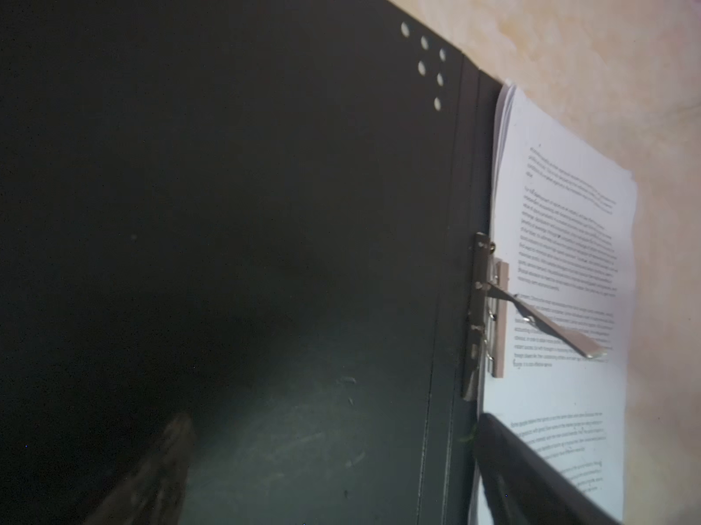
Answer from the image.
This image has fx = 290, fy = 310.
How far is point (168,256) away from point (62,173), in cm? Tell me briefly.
Somewhere around 3.9 cm.
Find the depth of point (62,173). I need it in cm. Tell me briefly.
About 8.8 cm.
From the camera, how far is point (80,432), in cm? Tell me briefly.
Approximately 8.9 cm.
